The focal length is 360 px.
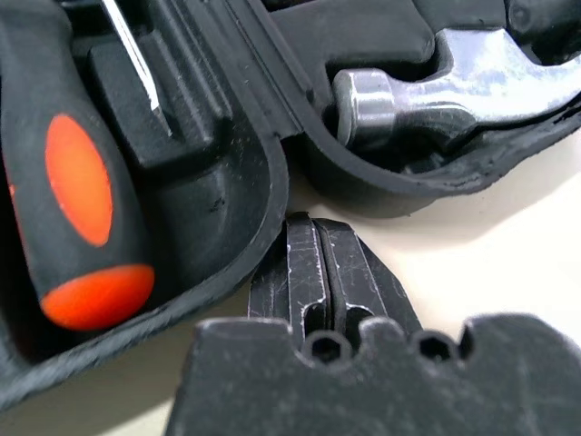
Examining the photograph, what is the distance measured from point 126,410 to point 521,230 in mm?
124

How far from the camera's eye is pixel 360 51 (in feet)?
0.356

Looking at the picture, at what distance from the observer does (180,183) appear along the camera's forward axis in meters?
0.106

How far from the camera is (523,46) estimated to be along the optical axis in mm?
122

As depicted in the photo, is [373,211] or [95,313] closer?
[95,313]

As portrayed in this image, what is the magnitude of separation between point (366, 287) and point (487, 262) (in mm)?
64

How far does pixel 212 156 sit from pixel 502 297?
0.095 meters

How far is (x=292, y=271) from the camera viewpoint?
70 mm

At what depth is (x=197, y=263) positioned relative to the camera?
100 millimetres

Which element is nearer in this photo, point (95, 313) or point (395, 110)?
point (95, 313)

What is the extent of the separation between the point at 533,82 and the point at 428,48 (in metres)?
0.035

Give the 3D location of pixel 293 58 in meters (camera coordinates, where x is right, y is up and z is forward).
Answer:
(0.001, 0.044, 0.100)

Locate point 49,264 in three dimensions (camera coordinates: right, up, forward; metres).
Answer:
(-0.048, -0.009, 0.071)

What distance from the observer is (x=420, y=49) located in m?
0.110

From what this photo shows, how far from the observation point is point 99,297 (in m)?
0.073

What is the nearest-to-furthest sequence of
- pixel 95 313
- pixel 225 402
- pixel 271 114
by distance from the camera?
pixel 225 402 → pixel 95 313 → pixel 271 114

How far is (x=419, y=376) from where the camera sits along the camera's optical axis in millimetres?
46

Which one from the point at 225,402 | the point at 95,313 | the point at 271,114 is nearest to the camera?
the point at 225,402

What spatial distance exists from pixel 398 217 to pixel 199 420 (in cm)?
8.7

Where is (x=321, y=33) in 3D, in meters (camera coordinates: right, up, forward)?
(0.010, 0.056, 0.109)

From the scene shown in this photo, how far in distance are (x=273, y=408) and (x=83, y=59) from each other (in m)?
0.110

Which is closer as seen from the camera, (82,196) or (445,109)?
(82,196)

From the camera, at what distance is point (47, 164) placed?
0.250ft
